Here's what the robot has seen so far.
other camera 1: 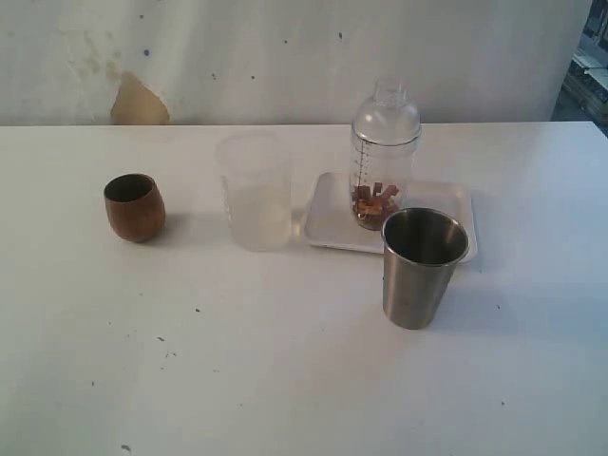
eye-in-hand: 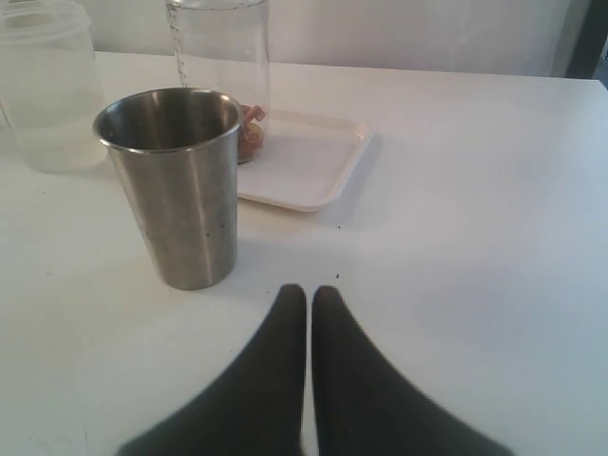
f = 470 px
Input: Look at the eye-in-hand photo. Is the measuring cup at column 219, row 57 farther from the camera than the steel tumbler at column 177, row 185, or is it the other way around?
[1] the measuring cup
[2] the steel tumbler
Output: [1]
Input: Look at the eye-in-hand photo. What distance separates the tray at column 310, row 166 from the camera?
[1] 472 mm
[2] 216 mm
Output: [1]
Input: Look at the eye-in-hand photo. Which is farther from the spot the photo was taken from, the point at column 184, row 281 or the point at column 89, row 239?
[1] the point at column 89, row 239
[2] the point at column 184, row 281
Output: [1]
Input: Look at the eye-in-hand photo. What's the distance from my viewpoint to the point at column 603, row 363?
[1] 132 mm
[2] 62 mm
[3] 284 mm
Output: [3]
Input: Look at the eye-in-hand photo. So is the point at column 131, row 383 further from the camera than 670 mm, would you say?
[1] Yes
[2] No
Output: [2]
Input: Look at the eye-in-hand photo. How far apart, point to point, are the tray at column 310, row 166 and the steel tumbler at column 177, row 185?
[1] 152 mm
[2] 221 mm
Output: [2]
